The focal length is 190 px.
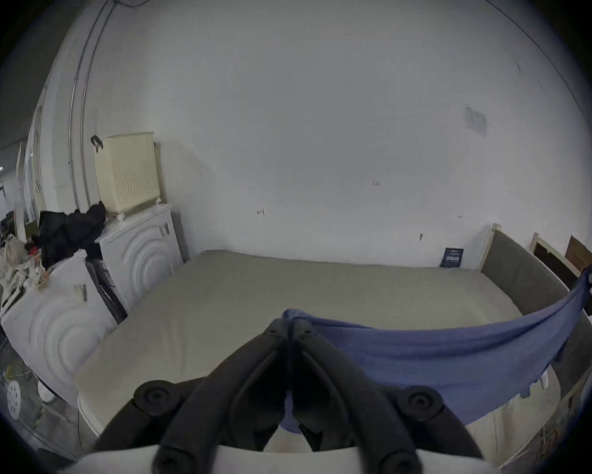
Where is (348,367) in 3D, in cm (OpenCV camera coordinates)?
(2.2, 5.3, 6.4)

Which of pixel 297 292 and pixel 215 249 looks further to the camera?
pixel 215 249

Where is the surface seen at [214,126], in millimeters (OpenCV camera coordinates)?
(-471, -648, 923)

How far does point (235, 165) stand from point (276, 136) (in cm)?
29.2

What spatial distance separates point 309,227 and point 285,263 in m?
0.247

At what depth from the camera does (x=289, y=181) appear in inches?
39.27

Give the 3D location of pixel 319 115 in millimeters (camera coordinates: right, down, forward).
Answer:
(121, -618, 835)

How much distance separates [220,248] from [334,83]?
4.015ft

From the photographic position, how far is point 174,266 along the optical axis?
107.9 centimetres

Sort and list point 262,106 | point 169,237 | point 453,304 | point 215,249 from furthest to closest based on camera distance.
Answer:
point 215,249
point 169,237
point 262,106
point 453,304

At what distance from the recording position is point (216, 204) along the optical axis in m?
1.117

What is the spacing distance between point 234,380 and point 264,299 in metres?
0.772

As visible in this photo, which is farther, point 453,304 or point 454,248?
point 454,248

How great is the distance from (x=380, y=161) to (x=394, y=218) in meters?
0.327

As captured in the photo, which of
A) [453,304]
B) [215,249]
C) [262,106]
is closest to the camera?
[453,304]

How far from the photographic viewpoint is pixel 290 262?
3.585 ft

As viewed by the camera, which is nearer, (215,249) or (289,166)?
(289,166)

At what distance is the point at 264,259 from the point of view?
3.652 feet

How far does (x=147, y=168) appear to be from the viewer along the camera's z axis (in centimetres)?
91.4

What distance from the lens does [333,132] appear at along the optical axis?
861 millimetres

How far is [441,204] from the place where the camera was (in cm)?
88.7

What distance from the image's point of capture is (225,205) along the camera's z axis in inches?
43.68

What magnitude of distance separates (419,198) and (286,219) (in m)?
0.774
